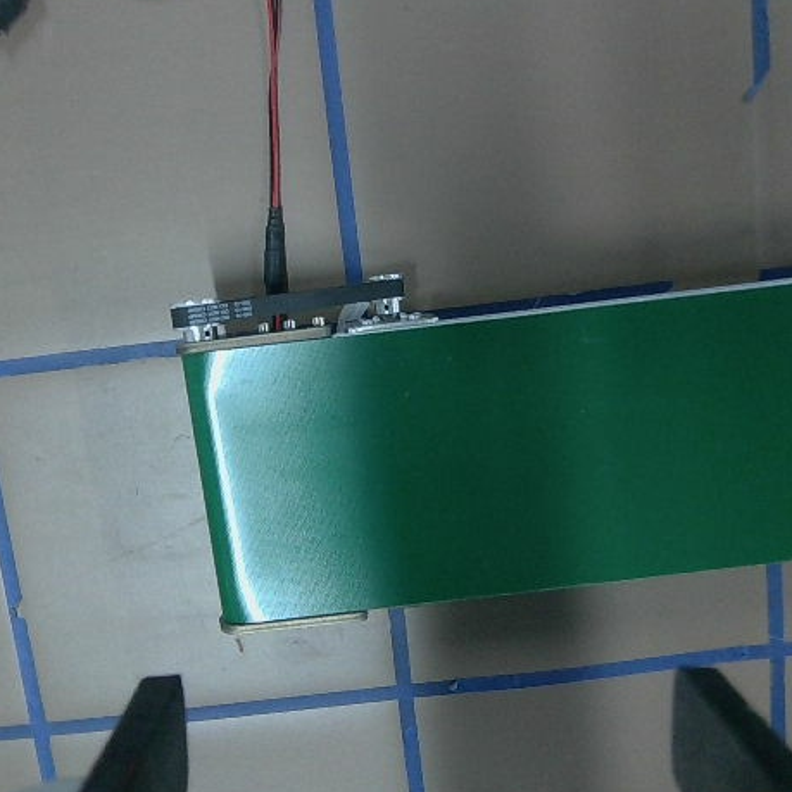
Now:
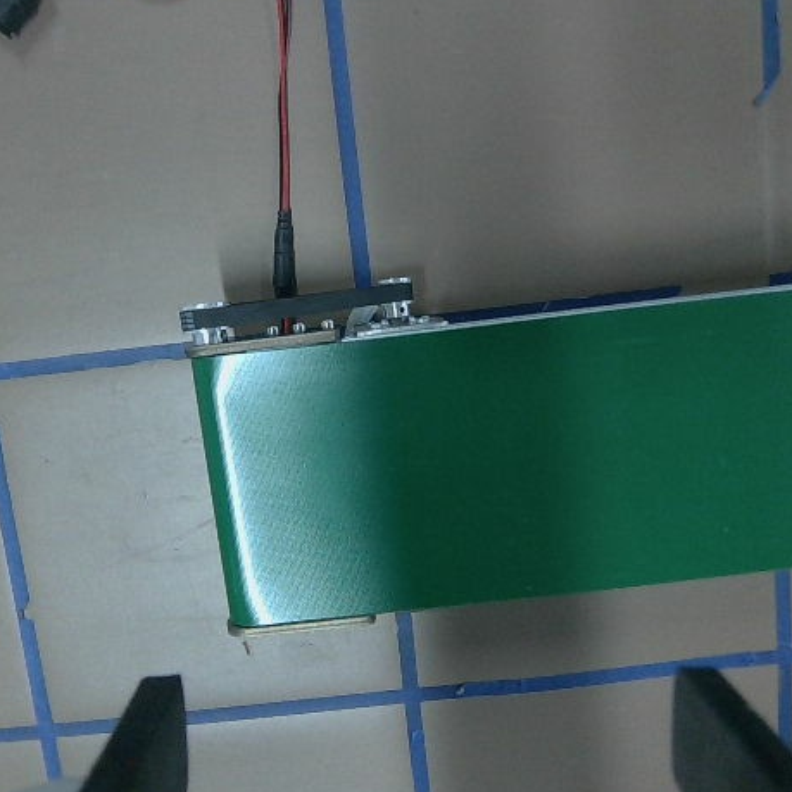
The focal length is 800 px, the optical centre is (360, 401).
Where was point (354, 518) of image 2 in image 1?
[346, 515]
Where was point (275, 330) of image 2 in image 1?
[265, 327]
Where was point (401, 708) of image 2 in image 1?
[394, 704]
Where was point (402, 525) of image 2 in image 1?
[394, 521]
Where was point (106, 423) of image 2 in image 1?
[97, 421]
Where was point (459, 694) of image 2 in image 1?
[453, 690]
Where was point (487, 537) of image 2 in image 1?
[479, 533]
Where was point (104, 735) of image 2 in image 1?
[100, 734]
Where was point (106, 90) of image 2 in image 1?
[95, 87]
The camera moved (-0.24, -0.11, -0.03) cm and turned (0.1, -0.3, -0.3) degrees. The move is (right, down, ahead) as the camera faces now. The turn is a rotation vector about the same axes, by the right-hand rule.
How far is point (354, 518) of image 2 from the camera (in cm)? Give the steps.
Same point in image 1: (346, 515)
Lens distortion: small
With the camera's turn undone = (346, 515) rotated by (-0.1, 0.3, 0.3) degrees = (350, 516)
Parallax in x = 350 - 354 = -4 px, too small to triangulate
Depth by eye ≈ 42.2 cm
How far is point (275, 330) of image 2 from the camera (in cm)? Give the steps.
Same point in image 1: (265, 327)
Lens distortion: small
With the camera's turn undone = (265, 327) rotated by (-0.1, 0.3, 0.3) degrees = (270, 328)
Parallax in x = 270 - 275 = -5 px, too small to triangulate
Depth by eye ≈ 41.8 cm
